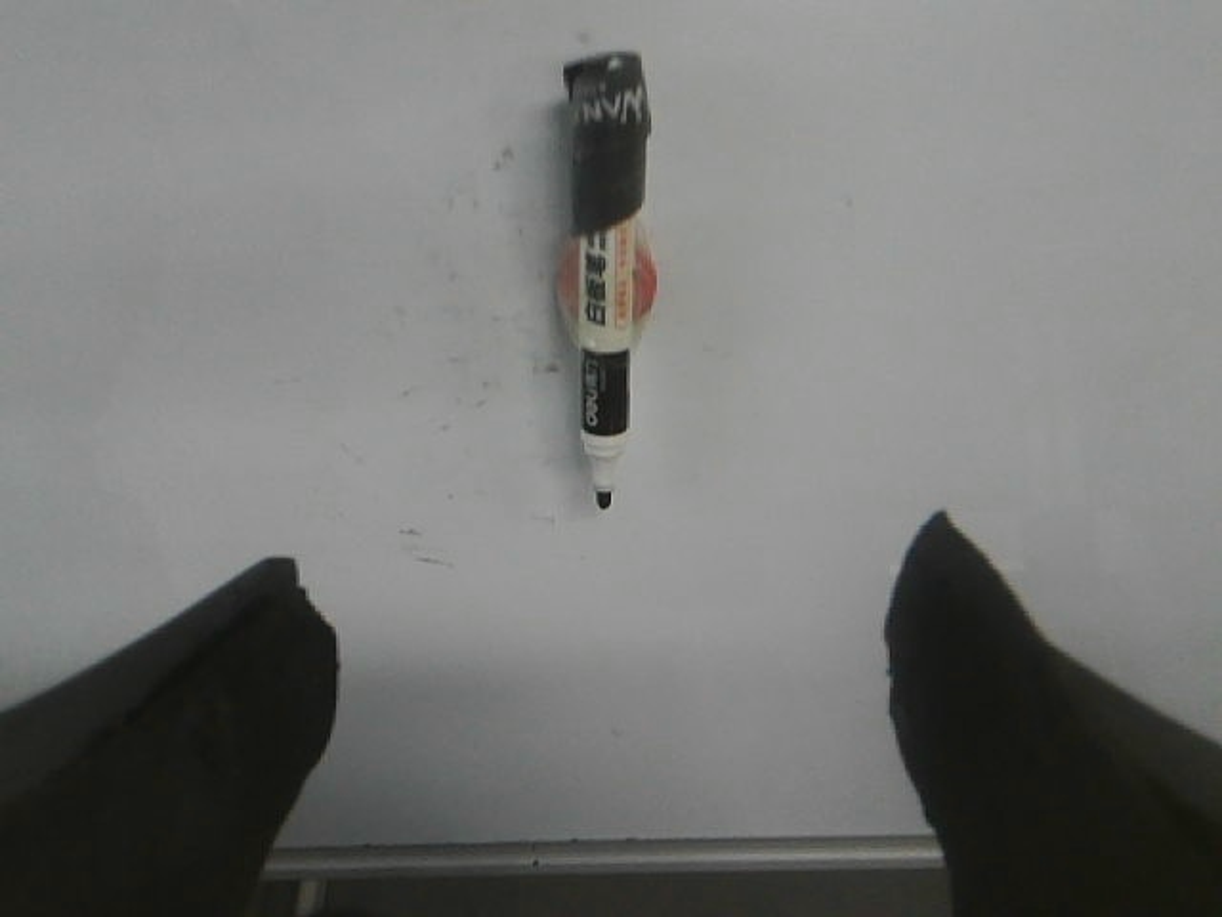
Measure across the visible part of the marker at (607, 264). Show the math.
Actual size ~ 14.2 cm
Edge pixels: (603, 509), (611, 54)
Size in pixels = sqrt((611 - 603)**2 + (509 - 54)**2) = 455 px
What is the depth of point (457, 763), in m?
0.375
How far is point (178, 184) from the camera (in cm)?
27.9
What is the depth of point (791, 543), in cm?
32.8
